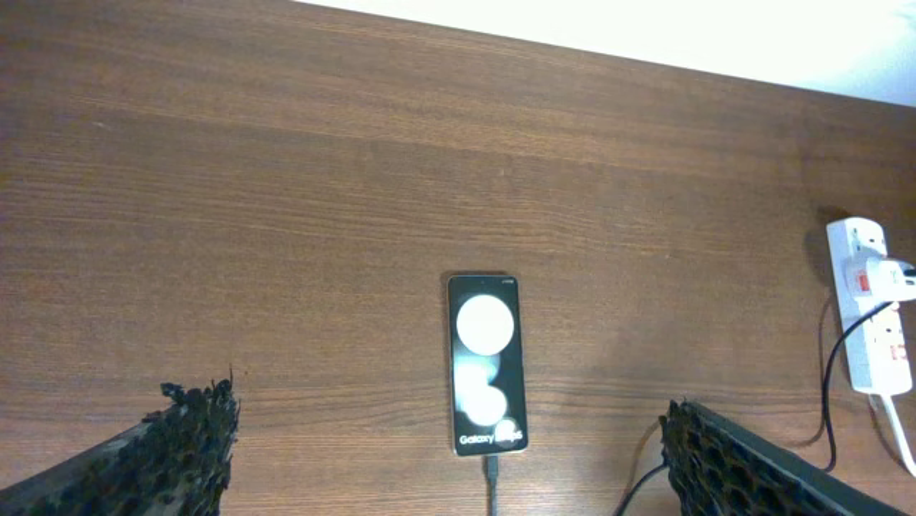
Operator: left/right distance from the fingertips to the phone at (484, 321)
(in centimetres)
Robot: 2.5 right
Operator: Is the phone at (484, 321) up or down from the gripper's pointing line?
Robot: down
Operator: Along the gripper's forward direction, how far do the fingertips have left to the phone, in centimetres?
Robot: 30.6
